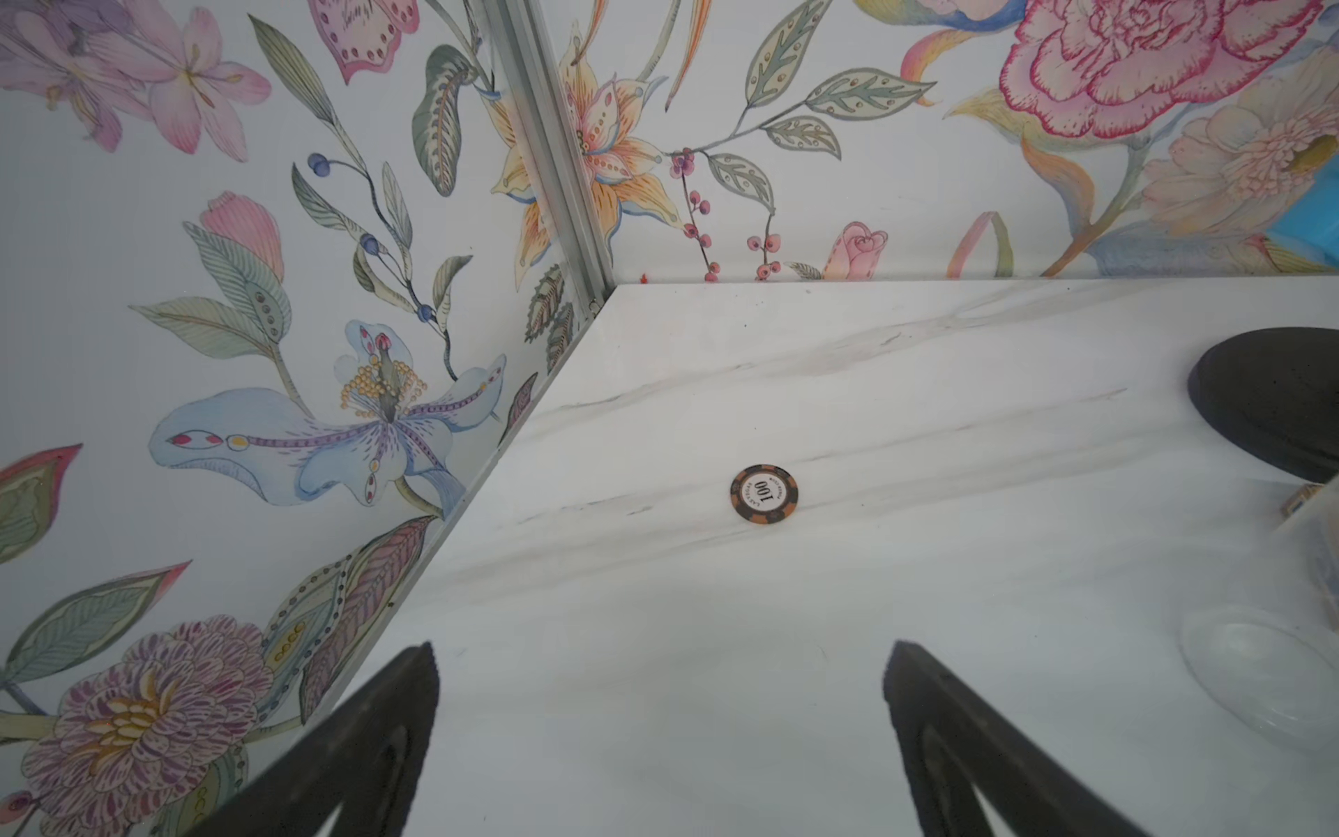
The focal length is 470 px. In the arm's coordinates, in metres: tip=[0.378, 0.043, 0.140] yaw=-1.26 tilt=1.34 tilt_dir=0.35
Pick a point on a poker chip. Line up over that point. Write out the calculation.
Poker chip: pixel (763, 495)
Going straight down, the gripper lands at: (725, 825)
Offset right in the image ≈ 0.039 m
Offset up in the image ≈ 0.143 m
Image right, in the arm's axes = (cos(yaw), sin(yaw)) = (cos(-1.26), sin(-1.26)) = (0.306, -0.952)
Image up, in the arm's axes = (-sin(yaw), cos(yaw)) = (0.952, 0.306)
Move = offset right × image right + offset up × image up = 0.039 × (0.306, -0.952) + 0.143 × (0.952, 0.306) = (0.148, 0.007) m
New position = tip + move = (0.378, 0.043) + (0.148, 0.007) = (0.526, 0.050) m
Length of the move = √(0.148² + 0.007²) = 0.148 m
Lined up already (within 0.02 m)? 0.148 ≥ 0.02, so no
